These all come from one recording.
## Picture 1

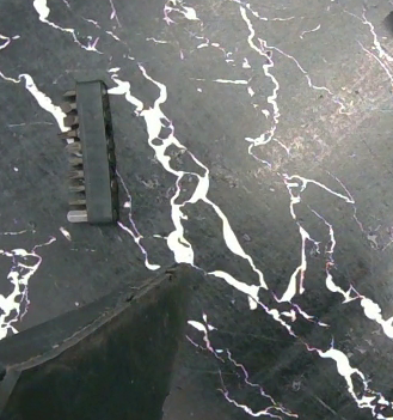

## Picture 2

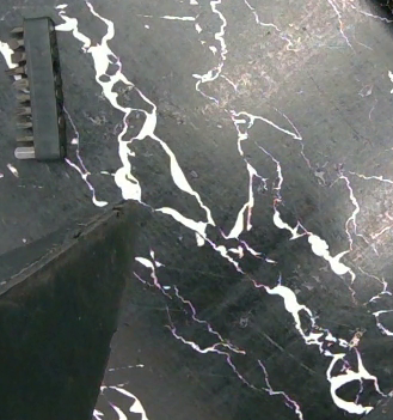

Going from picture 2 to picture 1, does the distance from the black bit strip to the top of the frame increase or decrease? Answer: increase
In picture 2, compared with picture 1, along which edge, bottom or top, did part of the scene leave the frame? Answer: top
